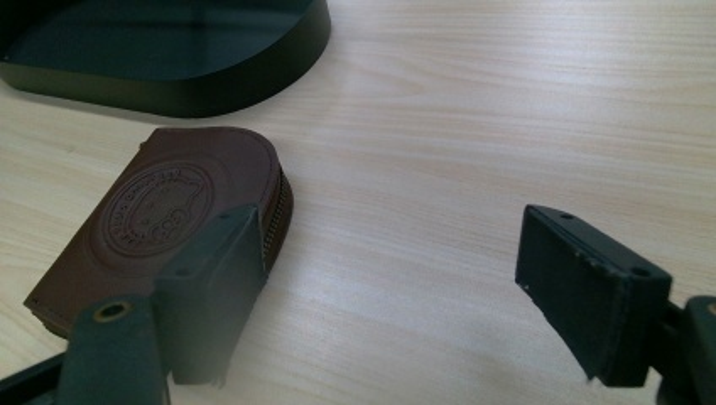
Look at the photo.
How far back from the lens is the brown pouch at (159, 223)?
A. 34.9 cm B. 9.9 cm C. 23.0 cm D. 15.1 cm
D
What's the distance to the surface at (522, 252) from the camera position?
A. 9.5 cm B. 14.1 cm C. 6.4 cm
A
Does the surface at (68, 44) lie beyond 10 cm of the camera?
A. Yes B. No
A
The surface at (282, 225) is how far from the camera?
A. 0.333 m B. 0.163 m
B
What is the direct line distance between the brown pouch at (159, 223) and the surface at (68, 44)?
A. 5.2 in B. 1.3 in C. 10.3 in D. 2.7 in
C
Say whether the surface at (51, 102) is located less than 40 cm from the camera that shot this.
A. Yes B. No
A
